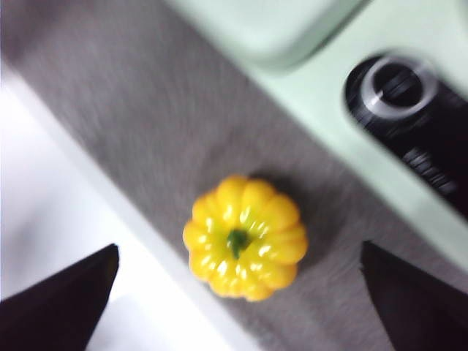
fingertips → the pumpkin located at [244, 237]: 9 cm
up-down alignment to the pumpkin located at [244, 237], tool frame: down 4 cm
